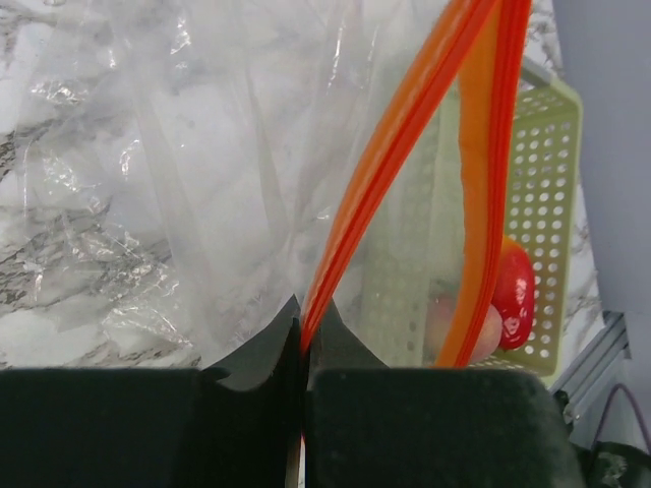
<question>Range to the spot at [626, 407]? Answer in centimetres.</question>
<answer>Approximately 69.3 centimetres.</answer>
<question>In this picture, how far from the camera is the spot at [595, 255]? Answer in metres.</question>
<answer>Roughly 0.652 metres from the viewpoint.</answer>
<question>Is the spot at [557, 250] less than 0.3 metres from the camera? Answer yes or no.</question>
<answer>no</answer>
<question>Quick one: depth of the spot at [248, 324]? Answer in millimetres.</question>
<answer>I'd say 301 millimetres.</answer>
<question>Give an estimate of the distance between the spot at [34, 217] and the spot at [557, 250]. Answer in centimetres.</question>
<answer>About 44.3 centimetres apart.</answer>
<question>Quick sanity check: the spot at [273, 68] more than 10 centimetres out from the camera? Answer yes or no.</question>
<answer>yes</answer>
